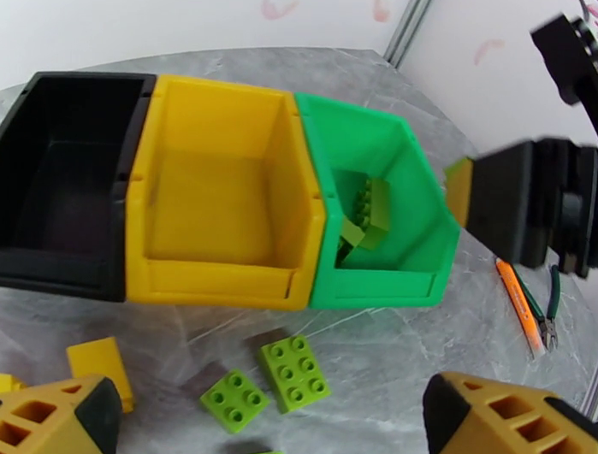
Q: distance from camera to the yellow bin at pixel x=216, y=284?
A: About 21.9 centimetres
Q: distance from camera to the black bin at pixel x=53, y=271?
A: About 18.5 centimetres
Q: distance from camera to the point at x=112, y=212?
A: About 18.6 centimetres
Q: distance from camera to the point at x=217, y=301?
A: About 22.1 centimetres
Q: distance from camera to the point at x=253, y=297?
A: About 22.9 centimetres
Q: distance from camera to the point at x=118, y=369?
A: About 17.5 centimetres
